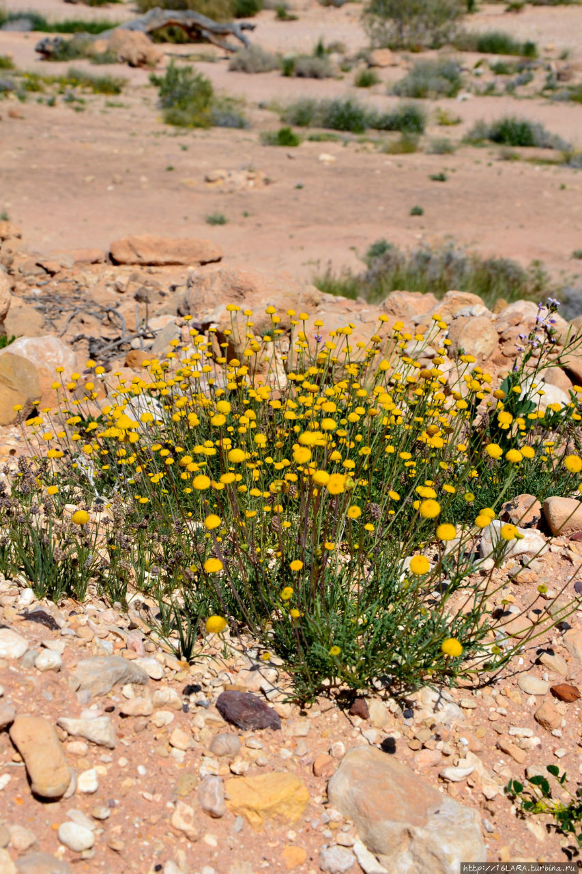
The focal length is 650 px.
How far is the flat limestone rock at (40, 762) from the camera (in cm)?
206.6
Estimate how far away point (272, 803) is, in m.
2.213
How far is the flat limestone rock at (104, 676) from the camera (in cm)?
245.7
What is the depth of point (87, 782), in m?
2.125
